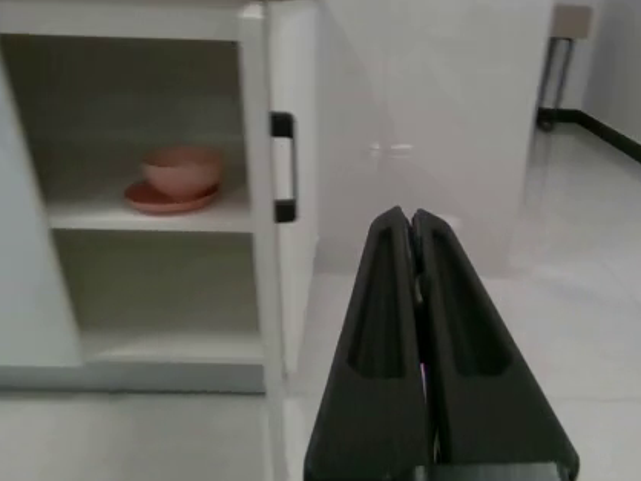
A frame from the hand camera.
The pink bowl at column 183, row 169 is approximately 0.126 metres in width.
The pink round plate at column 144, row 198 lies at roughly 0.860 metres from the camera.
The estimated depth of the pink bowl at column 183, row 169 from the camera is 0.841 metres.
